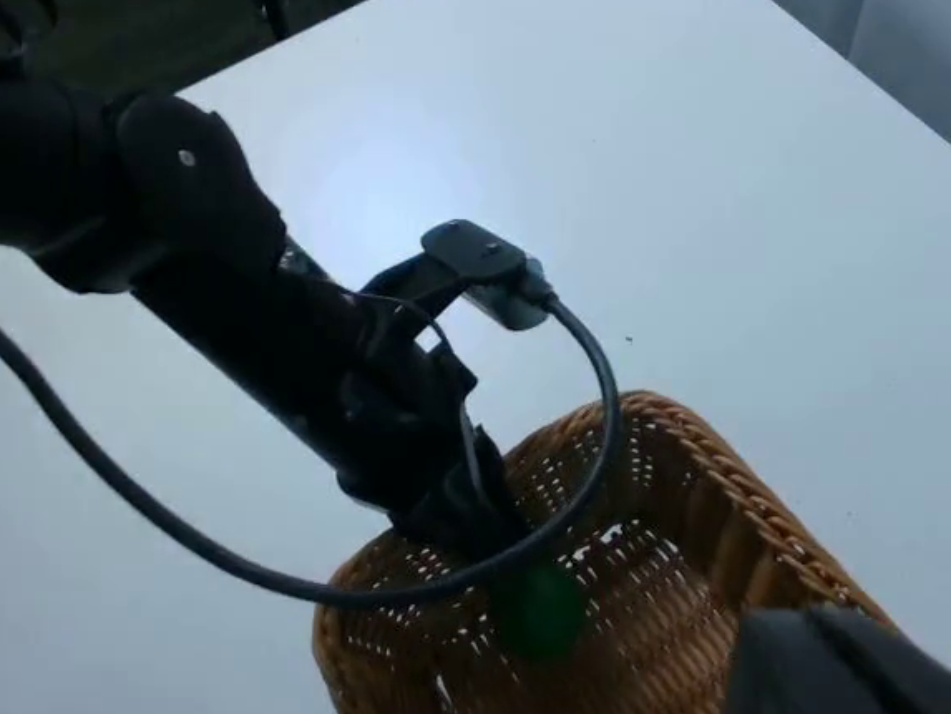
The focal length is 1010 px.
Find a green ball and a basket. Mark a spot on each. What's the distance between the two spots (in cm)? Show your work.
Green ball: pixel (536, 603), depth ~ 49.9 cm
Basket: pixel (687, 543), depth ~ 53.8 cm
Gap across the image ~ 8.8 cm
Depth gap = 53.8 - 49.9 = 3.9 cm
Distance = sqrt(gap across the image**2 + depth gap**2) = sqrt(8.8**2 + 3.9**2) = 9.6 cm
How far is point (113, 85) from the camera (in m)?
1.928
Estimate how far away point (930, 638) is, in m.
0.520
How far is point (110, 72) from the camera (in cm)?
194.6
